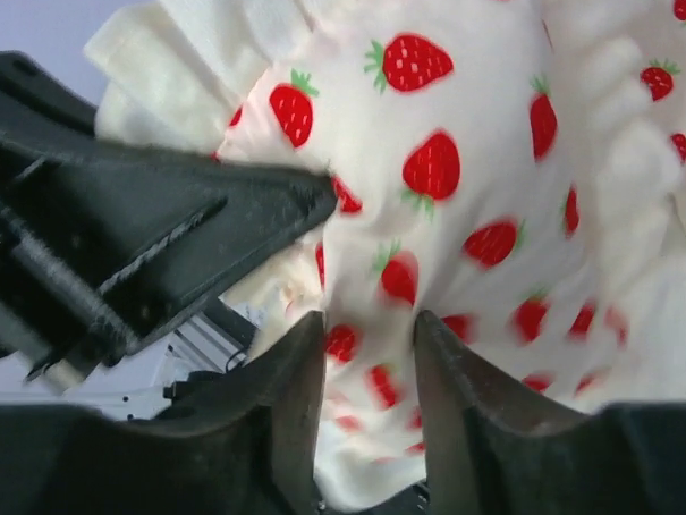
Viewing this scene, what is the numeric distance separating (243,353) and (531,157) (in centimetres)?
61.7

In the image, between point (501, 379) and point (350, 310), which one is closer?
point (501, 379)

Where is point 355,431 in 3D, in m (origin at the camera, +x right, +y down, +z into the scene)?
(0.005, 0.062, 0.173)

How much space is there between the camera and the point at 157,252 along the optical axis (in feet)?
0.535

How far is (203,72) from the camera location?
147 mm

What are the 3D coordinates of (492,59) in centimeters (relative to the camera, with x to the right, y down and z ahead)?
(4.5, -5.9, 14.4)

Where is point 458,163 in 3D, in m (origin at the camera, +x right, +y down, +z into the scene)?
(0.035, -0.028, 0.144)

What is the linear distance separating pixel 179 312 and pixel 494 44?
13.1 centimetres

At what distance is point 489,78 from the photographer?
144 millimetres

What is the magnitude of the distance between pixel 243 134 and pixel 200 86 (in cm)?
1.8

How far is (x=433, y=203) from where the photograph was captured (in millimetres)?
145

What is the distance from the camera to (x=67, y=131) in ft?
0.509

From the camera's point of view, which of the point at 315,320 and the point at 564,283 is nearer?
the point at 315,320

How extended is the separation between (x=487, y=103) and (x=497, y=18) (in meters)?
0.026

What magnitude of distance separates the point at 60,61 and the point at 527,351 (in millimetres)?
686

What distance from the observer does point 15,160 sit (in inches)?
6.01

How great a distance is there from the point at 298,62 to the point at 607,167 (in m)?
0.131

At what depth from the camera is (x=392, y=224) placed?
0.146 metres

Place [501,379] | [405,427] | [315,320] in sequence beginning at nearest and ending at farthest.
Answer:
[501,379], [315,320], [405,427]

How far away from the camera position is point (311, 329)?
12.9 cm

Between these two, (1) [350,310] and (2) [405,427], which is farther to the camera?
(2) [405,427]

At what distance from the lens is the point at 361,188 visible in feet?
0.480

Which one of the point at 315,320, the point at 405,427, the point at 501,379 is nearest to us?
the point at 501,379
